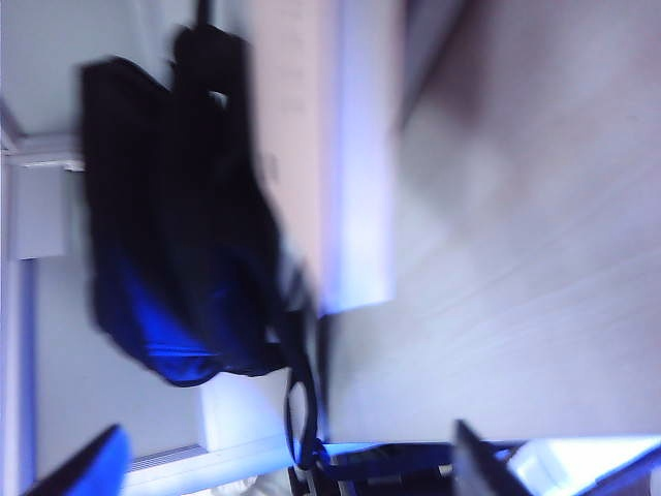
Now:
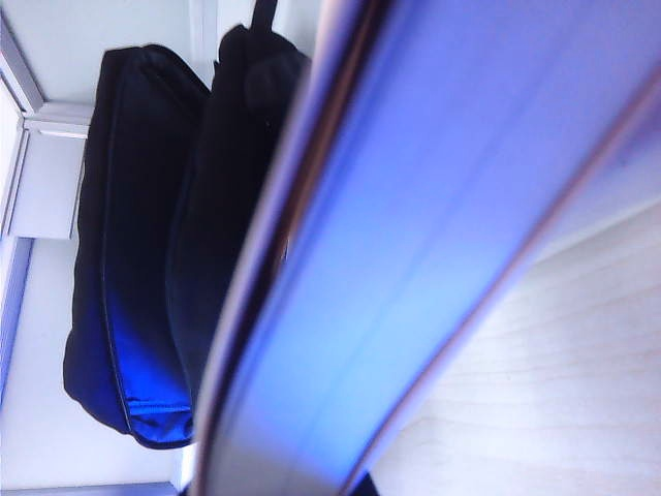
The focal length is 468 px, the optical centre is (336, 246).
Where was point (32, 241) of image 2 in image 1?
[32, 262]
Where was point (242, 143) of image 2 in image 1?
[196, 110]
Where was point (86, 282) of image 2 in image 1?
[98, 242]
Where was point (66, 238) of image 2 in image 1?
[64, 253]
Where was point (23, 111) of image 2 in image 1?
[5, 149]
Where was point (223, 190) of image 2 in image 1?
[188, 145]
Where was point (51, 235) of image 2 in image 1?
[49, 253]
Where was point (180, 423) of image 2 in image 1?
[192, 365]
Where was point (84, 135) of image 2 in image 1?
[63, 162]
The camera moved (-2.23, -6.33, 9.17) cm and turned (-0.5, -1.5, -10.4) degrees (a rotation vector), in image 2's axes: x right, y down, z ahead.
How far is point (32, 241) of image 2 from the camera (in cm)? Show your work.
Match in image 1: (32, 262)
Lens distortion: small
Corrected for the turn = (32, 262) rotated by (0.5, 1.5, 10.4) degrees = (51, 205)
Shift in y = 205 - 241 = -36 px
Pixels from centre = 205 - 246 = -41 px
Depth = (focal length * move down - pixels from centre * move ahead) / shift = (468 * (-6.33) - (-41) * 9.17) / (-36) = (-2962.44 - (-375.97)) / (-36) = -2586.47 / (-36) = 71.8 cm
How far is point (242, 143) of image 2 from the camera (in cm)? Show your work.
Match in image 1: (196, 110)
Lens distortion: small
Corrected for the turn = (196, 110) rotated by (0.5, 1.5, 10.4) degrees = (236, 85)
Shift in y = 85 - 143 = -58 px
Pixels from centre = 85 - 246 = -161 px
Depth = (focal length * move down - pixels from centre * move ahead) / shift = (468 * (-6.33) - (-161) * 9.17) / (-58) = (-2962.44 - (-1476.37)) / (-58) = -1486.07 / (-58) = 25.6 cm
